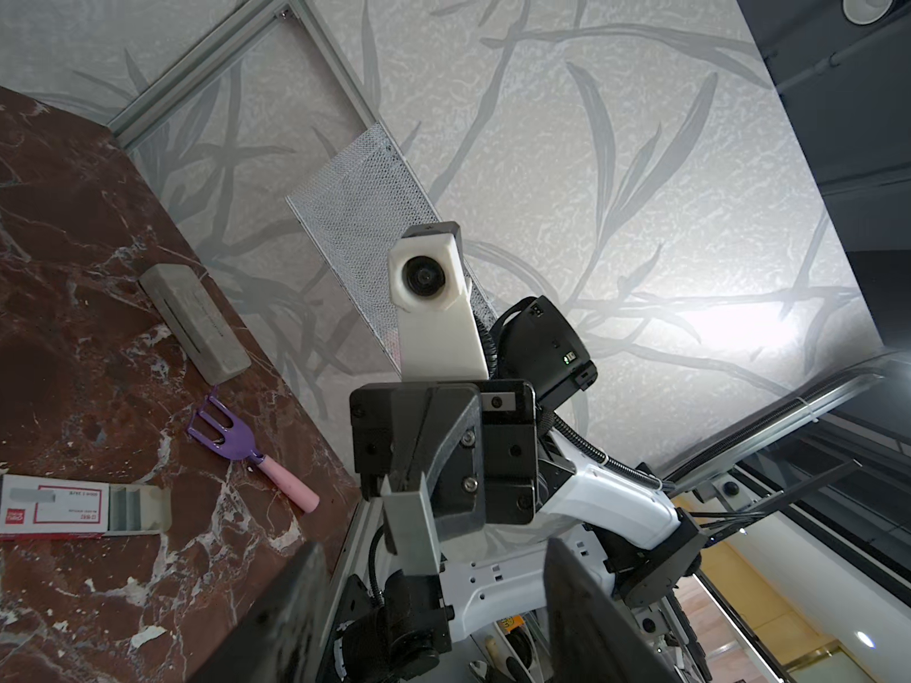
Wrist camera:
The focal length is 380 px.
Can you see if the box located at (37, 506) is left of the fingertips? Yes
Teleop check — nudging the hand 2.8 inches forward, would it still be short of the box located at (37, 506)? Yes
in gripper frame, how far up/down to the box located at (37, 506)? 5.4 inches down
